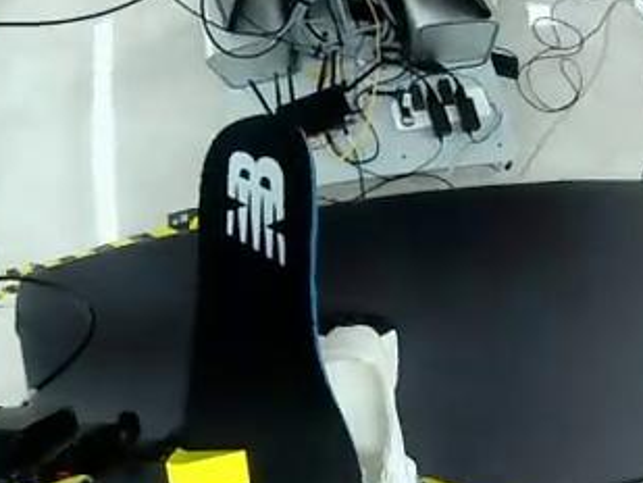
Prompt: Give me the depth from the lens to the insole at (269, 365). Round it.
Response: The insole at (269, 365) is at a depth of 20 cm.

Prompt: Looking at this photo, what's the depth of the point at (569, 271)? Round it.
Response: The camera sees the point at (569, 271) at a depth of 48 cm.

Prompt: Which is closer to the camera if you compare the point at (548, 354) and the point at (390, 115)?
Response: Comparing the point at (548, 354) with the point at (390, 115), the nearer to the camera is the point at (548, 354).

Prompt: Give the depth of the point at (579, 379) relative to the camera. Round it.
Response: From the look of it, the point at (579, 379) is 46 cm from the camera.

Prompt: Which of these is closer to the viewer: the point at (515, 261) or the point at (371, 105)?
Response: For the point at (515, 261) versus the point at (371, 105), closer to the camera is the point at (515, 261).

